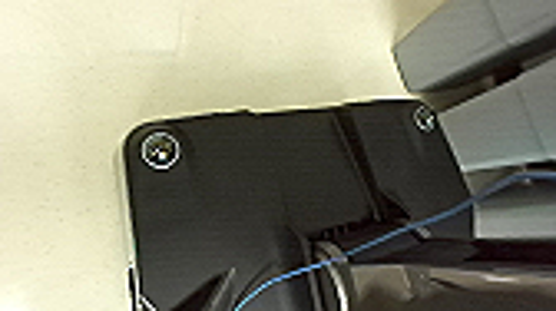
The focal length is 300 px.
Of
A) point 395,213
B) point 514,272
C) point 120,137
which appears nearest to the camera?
point 514,272

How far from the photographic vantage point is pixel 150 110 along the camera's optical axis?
0.74 metres

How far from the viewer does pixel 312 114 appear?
0.62 metres

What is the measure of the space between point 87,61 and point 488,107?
3.411ft

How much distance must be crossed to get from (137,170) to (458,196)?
1.999 feet

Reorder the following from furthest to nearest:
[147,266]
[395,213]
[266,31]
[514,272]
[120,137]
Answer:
[266,31], [120,137], [395,213], [147,266], [514,272]

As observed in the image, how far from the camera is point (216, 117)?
0.50 meters

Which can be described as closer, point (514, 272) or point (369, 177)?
point (514, 272)

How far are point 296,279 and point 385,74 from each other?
0.85 m

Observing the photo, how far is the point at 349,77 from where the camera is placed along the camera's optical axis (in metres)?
0.99

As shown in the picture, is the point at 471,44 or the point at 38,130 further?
the point at 471,44

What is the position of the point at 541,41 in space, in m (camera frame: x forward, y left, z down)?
(0.790, -0.694, -0.302)

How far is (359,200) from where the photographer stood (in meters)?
0.56

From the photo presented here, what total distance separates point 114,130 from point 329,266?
1.910 feet

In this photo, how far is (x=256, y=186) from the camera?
47.7 centimetres

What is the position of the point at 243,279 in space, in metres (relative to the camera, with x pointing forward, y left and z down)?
(0.424, 0.049, 0.175)

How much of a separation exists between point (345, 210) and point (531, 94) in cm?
57.5

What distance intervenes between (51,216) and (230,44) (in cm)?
60.9

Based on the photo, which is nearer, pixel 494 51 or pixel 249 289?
pixel 249 289

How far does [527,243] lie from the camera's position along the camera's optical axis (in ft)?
1.00

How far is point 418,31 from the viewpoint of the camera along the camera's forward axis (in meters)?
0.99

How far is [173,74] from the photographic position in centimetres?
78.5

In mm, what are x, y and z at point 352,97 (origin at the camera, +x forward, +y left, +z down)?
(978, -243, -190)
